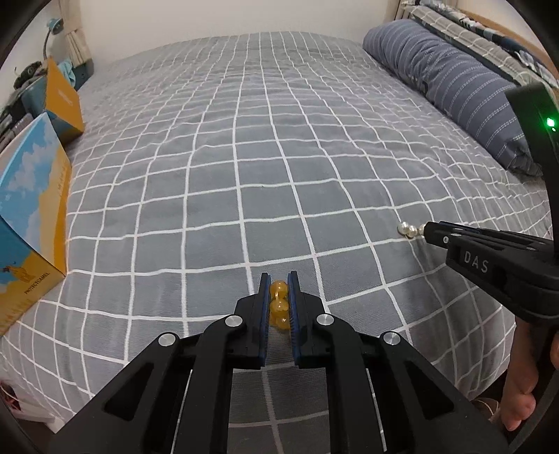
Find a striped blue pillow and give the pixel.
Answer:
(451, 84)

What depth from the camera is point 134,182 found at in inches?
7.50

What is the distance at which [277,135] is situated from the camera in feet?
0.79

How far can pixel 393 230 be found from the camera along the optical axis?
0.17 meters

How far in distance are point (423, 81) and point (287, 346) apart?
2.608ft

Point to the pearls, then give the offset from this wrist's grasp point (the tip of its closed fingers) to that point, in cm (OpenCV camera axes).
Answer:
(407, 229), offset (12.0, -3.5, 4.1)

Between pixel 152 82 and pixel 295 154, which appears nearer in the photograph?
pixel 295 154

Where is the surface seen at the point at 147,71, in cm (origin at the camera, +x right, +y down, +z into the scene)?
(-51.4, -62.4, 55.4)

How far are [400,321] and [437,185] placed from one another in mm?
189

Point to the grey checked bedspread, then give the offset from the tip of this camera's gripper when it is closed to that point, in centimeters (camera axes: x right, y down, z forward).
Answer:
(245, 157), offset (-3.3, -10.9, 8.1)

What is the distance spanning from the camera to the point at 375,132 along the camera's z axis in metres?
0.27

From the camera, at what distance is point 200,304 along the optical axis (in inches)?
5.20

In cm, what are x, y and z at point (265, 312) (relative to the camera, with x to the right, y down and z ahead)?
(-0.5, 3.4, 8.4)

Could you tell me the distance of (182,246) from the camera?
15.5cm

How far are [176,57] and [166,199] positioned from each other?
2.738 feet

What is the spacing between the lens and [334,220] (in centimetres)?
17.5

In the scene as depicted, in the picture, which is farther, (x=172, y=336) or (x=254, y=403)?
(x=254, y=403)

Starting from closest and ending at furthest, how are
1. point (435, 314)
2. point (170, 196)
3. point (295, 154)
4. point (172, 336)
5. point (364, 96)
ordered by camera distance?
point (172, 336)
point (435, 314)
point (170, 196)
point (295, 154)
point (364, 96)

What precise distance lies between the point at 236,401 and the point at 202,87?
20.54 inches

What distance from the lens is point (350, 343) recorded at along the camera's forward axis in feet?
0.20
